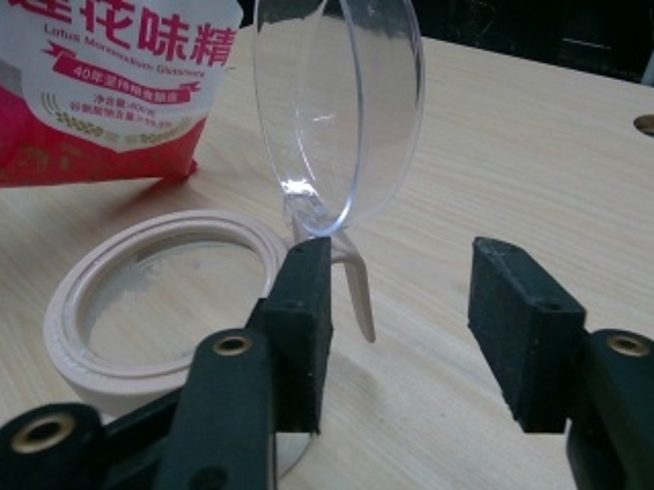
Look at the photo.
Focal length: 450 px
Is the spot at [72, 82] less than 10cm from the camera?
no

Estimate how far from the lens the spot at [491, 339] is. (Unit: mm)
The depth is 88mm.

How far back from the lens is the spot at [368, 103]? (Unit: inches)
It's roughly 3.7in from the lens.

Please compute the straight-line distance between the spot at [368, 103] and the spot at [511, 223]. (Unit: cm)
approx 23.1cm

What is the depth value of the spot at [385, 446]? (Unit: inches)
7.6in, roughly.

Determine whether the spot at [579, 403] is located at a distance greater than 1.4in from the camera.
yes

